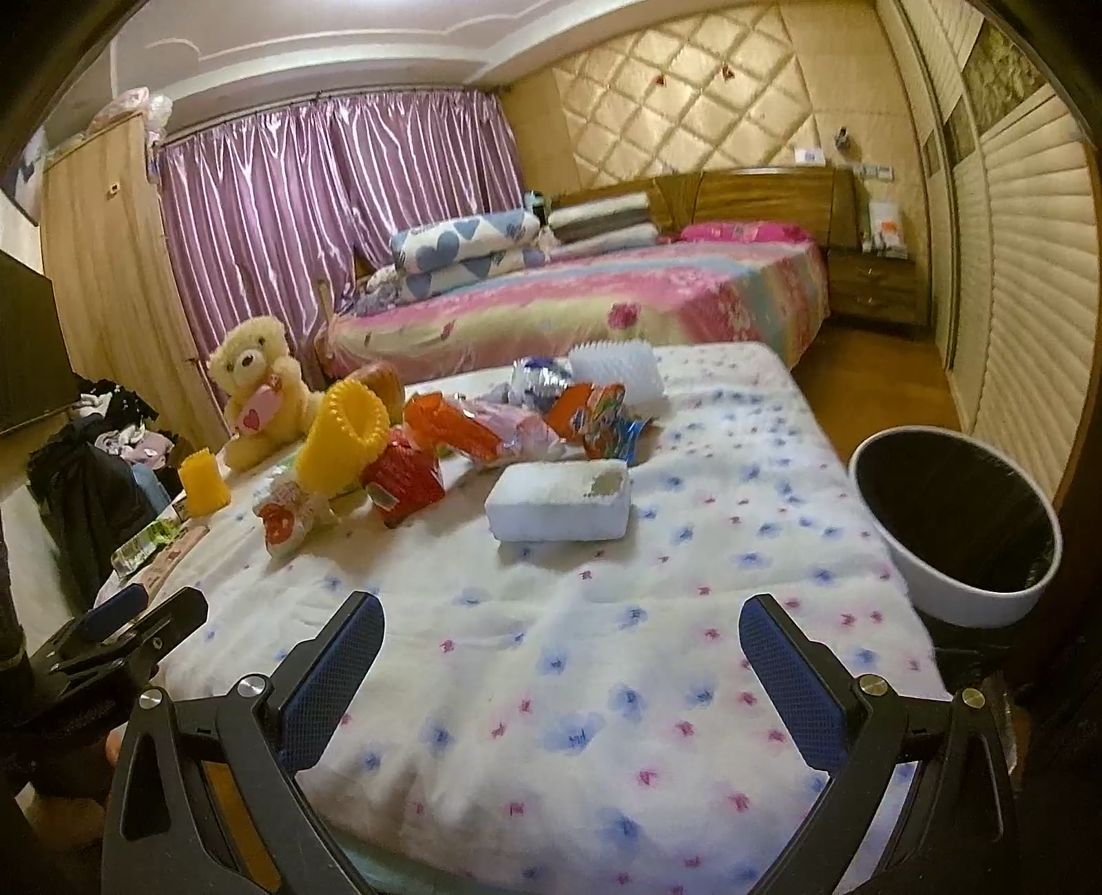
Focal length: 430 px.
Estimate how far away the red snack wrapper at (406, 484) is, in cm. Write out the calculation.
Actual size ~ 4.7 cm
Endpoints: (385, 449), (422, 508)
Size in the image = sqrt((422 - 385)**2 + (508 - 449)**2) = 70 px
Depth = focal length * actual size / size in the image = 430 * 4.7 / 70 = 28.9 cm
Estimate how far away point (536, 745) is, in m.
0.131
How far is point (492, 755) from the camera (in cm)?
13.0
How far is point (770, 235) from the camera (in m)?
1.592
